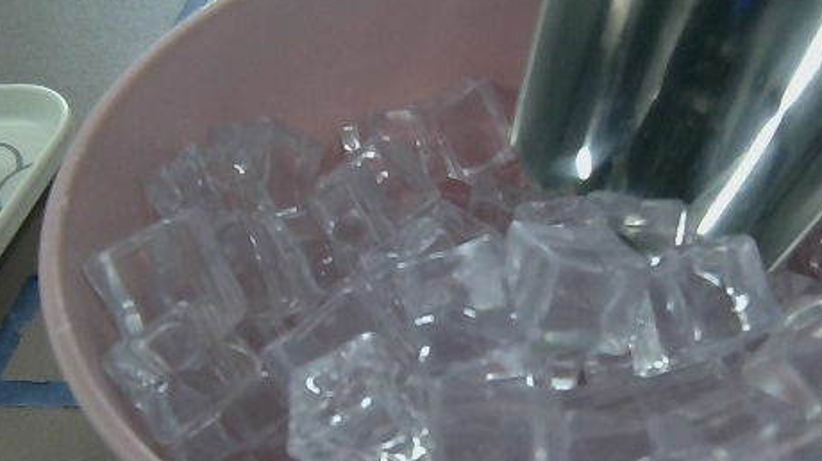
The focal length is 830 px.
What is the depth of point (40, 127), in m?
0.34
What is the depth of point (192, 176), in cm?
19.1
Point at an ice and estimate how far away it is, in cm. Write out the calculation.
Position in the image: (576, 281)
Edge pixels: (508, 285), (644, 292)
Span in pixels = √((644 − 508)² + (292 − 285)²) = 136 px
Real span ≈ 2.8 cm
Distance from the camera = focal length × real span / span in pixels = 830 × 2.8 / 136 = 17.1 cm
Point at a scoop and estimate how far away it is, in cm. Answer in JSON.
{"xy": [728, 67], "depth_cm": 19.5}
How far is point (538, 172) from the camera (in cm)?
23.0
